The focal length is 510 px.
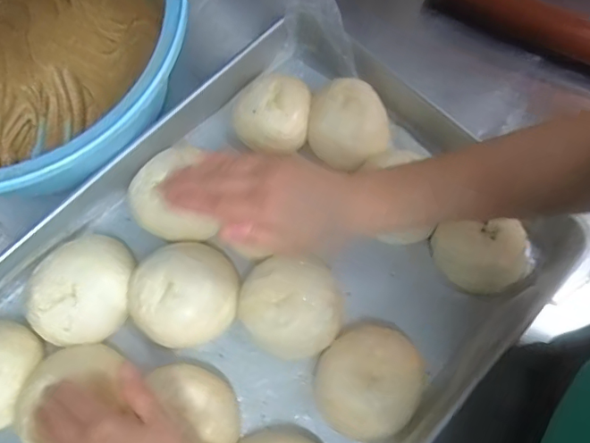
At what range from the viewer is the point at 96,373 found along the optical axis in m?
0.460

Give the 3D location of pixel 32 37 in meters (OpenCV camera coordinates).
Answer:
(-0.302, -0.211, 0.582)

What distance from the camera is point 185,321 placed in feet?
1.552

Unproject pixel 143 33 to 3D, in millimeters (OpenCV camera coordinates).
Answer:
(-171, -212, 570)

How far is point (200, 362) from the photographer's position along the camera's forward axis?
0.498 metres

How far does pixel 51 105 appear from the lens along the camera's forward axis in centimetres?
57.3

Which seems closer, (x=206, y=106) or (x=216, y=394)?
(x=216, y=394)

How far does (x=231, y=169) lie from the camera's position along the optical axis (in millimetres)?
393

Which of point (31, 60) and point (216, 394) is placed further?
point (31, 60)

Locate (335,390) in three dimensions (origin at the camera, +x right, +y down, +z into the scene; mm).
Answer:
(36, 150, 448)

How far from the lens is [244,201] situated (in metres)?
0.381

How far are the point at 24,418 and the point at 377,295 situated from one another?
0.344m

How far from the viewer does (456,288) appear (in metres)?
0.510

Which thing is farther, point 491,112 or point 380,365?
point 491,112

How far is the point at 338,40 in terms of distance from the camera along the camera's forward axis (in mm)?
562

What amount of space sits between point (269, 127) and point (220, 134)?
7.0 centimetres

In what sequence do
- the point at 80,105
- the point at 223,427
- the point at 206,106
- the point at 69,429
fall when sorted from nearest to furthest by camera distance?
the point at 69,429, the point at 223,427, the point at 80,105, the point at 206,106

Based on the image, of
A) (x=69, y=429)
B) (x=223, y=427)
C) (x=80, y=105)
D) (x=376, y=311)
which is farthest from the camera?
(x=80, y=105)

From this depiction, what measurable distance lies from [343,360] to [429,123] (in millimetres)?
273

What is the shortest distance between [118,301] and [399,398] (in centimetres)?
27.8

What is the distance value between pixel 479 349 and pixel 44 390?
40.1 centimetres

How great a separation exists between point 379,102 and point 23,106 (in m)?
0.399

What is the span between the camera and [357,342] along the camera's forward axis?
0.466m
